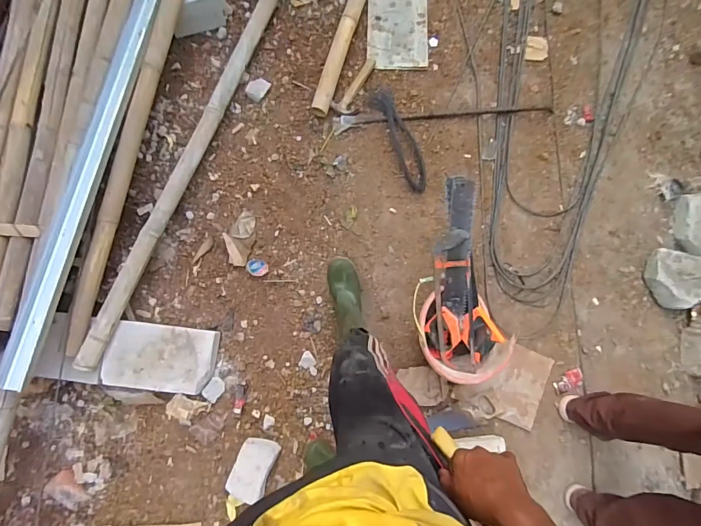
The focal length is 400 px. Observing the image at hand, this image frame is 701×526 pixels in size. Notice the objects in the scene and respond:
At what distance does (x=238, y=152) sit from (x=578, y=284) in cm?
128.5

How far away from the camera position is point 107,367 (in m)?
1.224

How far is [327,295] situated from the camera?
1361 millimetres

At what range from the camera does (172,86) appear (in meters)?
1.428

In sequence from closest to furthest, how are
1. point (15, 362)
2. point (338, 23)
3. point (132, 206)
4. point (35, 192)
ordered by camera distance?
point (15, 362), point (35, 192), point (132, 206), point (338, 23)

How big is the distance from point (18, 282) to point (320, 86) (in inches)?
44.96

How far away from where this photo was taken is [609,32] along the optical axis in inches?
61.89

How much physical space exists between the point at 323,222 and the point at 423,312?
475 mm

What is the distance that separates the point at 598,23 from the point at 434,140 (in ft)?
2.723

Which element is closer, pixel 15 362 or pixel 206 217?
pixel 15 362

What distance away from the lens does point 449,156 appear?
1.457 m

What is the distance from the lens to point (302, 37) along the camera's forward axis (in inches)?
59.27

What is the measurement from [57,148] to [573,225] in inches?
67.39

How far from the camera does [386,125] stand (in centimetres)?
144.5

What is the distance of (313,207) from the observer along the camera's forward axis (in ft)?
4.642

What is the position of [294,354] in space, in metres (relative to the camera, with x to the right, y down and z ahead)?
(-0.187, 0.304, 1.327)

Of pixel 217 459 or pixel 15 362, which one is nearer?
pixel 15 362

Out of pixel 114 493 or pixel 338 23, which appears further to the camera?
pixel 338 23

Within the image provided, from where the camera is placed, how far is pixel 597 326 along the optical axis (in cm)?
139.0

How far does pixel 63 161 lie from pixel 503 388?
60.49 inches

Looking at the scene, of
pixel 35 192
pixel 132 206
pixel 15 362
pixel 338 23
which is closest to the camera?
pixel 15 362

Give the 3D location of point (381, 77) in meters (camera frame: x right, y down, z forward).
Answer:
(0.113, -0.685, 1.486)

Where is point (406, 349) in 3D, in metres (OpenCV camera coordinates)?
(0.188, 0.292, 1.357)
